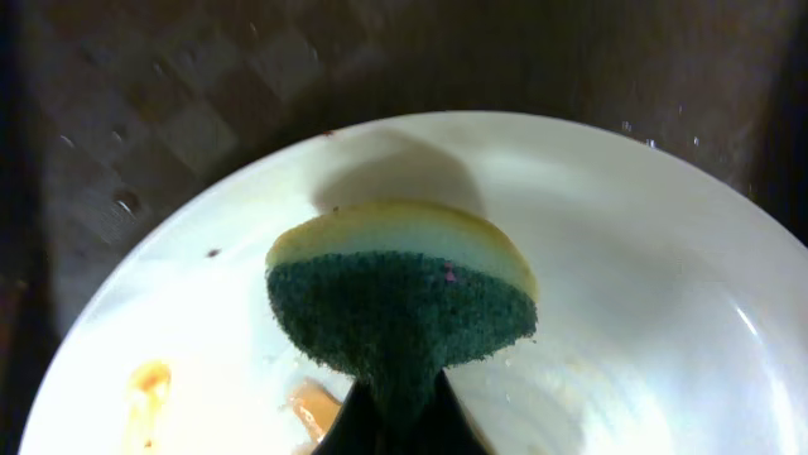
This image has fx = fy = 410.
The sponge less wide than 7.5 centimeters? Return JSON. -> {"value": true}
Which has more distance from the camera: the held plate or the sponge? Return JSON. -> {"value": "held plate"}
